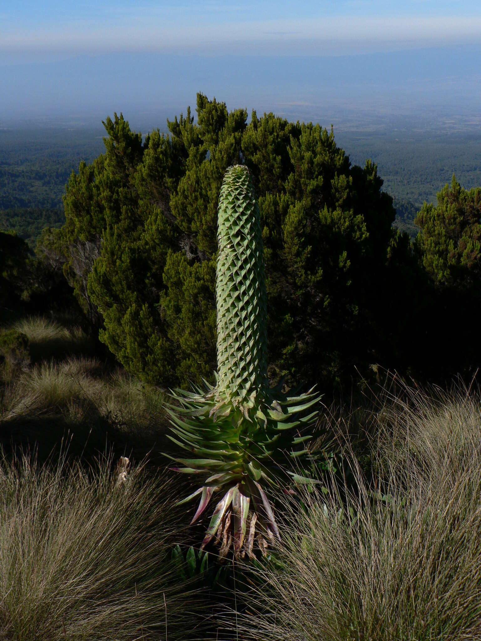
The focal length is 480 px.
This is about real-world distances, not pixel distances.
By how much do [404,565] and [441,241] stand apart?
6.61m

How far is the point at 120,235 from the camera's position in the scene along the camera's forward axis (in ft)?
20.5

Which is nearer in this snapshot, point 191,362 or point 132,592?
point 132,592

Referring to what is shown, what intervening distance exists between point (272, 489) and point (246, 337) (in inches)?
33.0

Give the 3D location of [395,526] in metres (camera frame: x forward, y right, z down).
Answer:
(2.10, 0.67, 0.90)

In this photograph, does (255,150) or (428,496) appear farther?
(255,150)

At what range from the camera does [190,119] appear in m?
6.34

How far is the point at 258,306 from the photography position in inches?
99.9

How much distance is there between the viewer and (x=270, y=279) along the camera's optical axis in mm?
5500

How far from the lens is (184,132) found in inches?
245

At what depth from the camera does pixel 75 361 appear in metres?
6.73

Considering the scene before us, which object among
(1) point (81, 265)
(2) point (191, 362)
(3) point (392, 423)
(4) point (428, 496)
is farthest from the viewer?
(1) point (81, 265)

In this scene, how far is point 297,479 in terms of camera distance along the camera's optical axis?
2508mm

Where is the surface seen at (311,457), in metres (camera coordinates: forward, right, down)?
(2.63, 0.39, 0.74)

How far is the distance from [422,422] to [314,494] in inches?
59.0

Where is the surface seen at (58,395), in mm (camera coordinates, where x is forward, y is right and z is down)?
(5316, -2012, 827)

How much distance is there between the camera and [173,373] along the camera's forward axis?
18.7 ft

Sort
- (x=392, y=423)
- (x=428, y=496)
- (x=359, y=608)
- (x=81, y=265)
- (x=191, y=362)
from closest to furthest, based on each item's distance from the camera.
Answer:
(x=359, y=608), (x=428, y=496), (x=392, y=423), (x=191, y=362), (x=81, y=265)

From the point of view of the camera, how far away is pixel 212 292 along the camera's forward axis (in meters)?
5.23

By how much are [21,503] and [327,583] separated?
150 cm

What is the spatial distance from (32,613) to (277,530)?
3.65ft

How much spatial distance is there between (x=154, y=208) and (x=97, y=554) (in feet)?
15.2

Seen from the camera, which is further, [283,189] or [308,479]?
[283,189]
